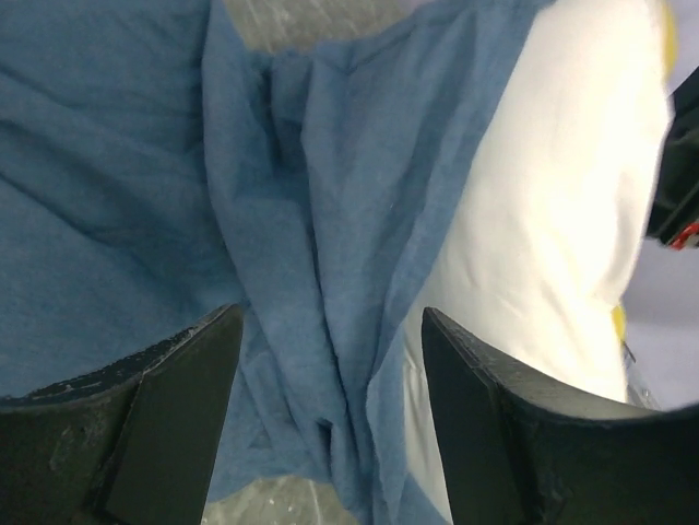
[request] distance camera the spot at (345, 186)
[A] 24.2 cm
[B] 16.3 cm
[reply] A
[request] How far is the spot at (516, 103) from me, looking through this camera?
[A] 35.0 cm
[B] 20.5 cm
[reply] B
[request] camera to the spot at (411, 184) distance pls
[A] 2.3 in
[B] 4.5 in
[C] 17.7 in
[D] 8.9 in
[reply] D
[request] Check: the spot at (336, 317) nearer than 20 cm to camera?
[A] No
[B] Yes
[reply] A
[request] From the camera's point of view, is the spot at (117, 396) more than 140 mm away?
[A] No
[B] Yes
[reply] A
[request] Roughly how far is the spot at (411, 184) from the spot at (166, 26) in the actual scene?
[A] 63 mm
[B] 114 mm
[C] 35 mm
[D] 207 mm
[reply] D
